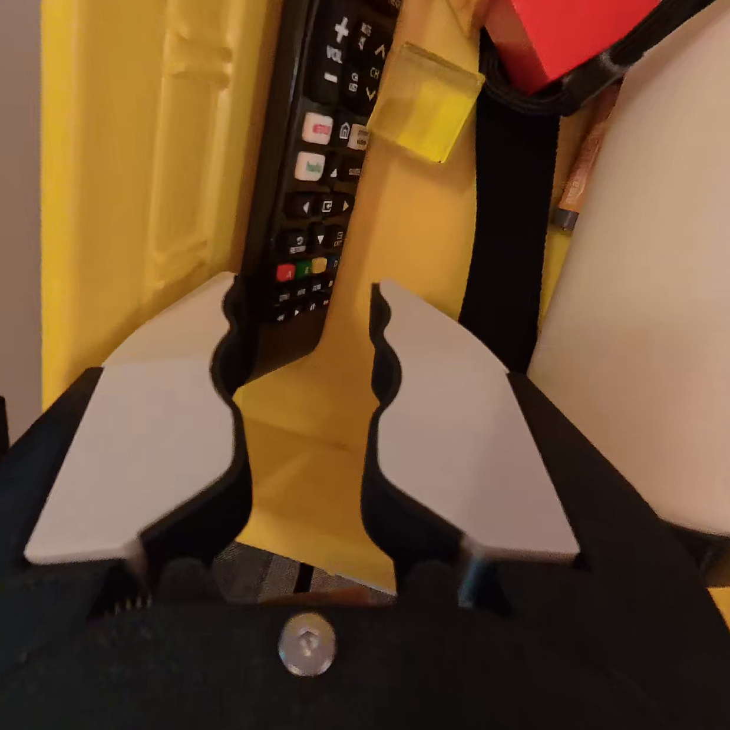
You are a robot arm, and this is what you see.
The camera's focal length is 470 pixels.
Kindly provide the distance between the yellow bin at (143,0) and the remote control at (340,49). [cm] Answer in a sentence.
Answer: The direct distance between the yellow bin at (143,0) and the remote control at (340,49) works out to 5.8 centimeters.
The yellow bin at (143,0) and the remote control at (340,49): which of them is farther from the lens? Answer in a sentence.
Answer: Of the yellow bin at (143,0) and the remote control at (340,49), the one farther from the camera is the remote control.
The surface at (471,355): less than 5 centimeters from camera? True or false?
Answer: false
